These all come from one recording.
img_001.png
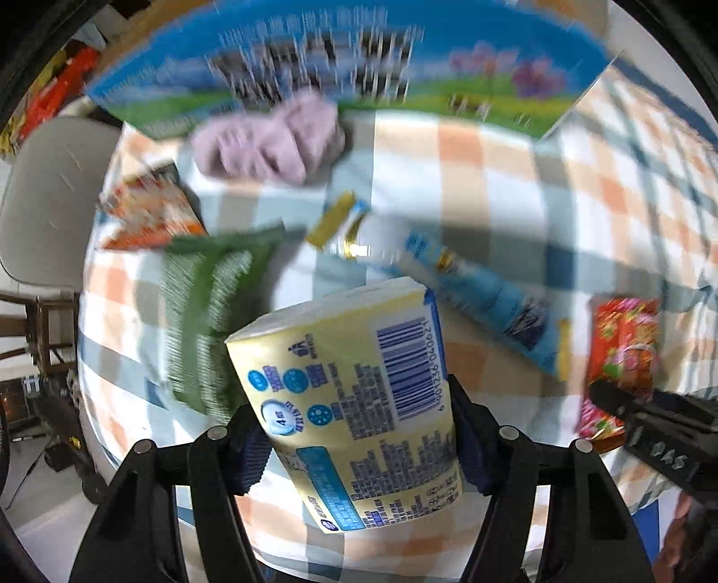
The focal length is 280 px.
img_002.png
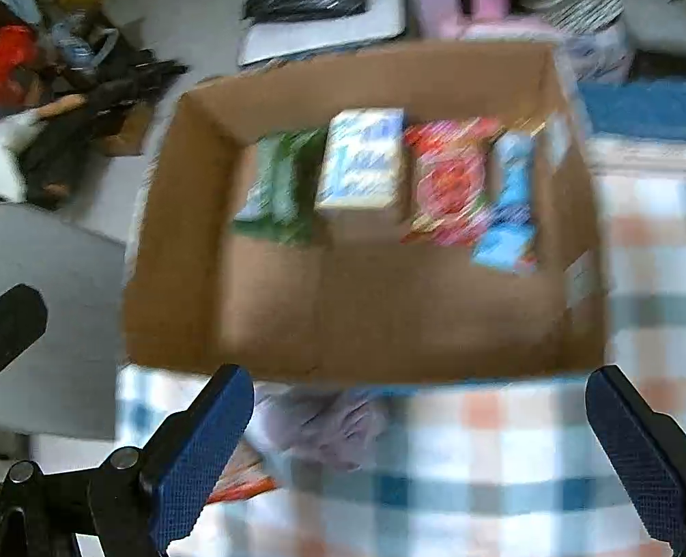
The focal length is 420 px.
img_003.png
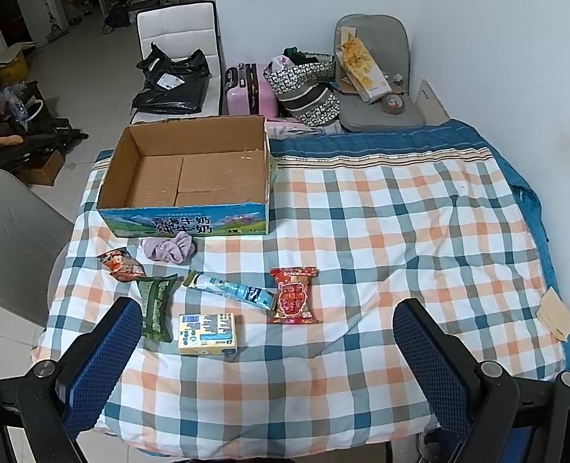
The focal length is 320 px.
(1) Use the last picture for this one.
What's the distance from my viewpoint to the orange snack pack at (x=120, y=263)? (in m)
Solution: The distance between the lens and the orange snack pack at (x=120, y=263) is 0.549 m.
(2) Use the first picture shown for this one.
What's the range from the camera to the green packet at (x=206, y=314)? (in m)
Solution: The distance between the lens and the green packet at (x=206, y=314) is 0.114 m.
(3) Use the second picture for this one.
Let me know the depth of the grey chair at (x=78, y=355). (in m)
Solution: The distance between the camera and the grey chair at (x=78, y=355) comes out to 0.670 m.
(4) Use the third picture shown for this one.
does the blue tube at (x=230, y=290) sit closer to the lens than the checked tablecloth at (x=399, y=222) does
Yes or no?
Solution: yes
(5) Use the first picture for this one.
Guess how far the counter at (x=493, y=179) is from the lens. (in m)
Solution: The distance between the lens and the counter at (x=493, y=179) is 0.125 m.
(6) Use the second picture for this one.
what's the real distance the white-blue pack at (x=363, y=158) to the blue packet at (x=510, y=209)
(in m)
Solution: The white-blue pack at (x=363, y=158) and the blue packet at (x=510, y=209) are 0.126 m apart.
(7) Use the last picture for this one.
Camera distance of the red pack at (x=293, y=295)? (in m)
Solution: Relative to the camera, the red pack at (x=293, y=295) sits at a depth of 0.546 m.
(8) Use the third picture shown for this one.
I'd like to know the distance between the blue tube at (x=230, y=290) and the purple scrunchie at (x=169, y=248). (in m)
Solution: The actual distance between the blue tube at (x=230, y=290) and the purple scrunchie at (x=169, y=248) is close to 0.144 m.
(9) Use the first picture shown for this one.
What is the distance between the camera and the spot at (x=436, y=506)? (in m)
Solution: The distance between the lens and the spot at (x=436, y=506) is 0.084 m.
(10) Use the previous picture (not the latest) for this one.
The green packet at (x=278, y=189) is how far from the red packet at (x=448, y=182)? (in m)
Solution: As the crow flies, the red packet at (x=448, y=182) to the green packet at (x=278, y=189) is 0.140 m.
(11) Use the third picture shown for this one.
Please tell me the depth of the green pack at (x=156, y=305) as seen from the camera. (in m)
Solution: The range from the camera to the green pack at (x=156, y=305) is 0.500 m.
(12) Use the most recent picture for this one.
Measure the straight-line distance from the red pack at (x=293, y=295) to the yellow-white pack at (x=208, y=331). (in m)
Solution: The 3D distance between the red pack at (x=293, y=295) and the yellow-white pack at (x=208, y=331) comes to 0.157 m.
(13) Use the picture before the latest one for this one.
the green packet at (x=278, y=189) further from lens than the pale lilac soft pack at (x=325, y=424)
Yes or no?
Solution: yes
